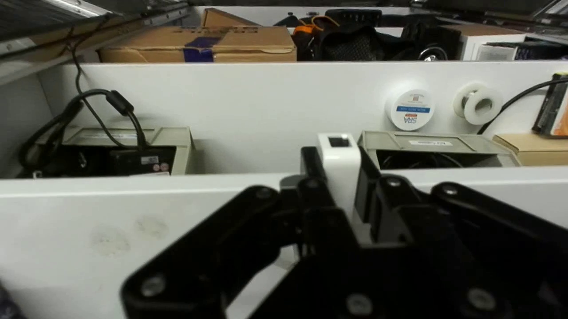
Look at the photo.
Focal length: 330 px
Q1. Find the distance between the top shelf @ (248, 86) and the camera. In centimetres, please. No need to be exact.
A1. 50

Q2. depth from camera for the white square-holed block @ (341, 170)
In centimetres, please. No need to be exact.
A2. 15

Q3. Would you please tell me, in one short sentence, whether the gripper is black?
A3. Yes, the gripper is black.

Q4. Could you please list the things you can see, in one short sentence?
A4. I can see a black gripper, a white block with a hole in its top, white shelves, bins, black cables, a cardboard box and two round white items.

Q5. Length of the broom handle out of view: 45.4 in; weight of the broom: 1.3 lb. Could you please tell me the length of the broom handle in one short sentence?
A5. The broom handle is 45.4 in long.

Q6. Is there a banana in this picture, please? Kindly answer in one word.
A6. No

Q7. Say which is more distant from the camera: the spot at pixel (299, 60) or the spot at pixel (16, 87).
A7. spot at pixel (299, 60)

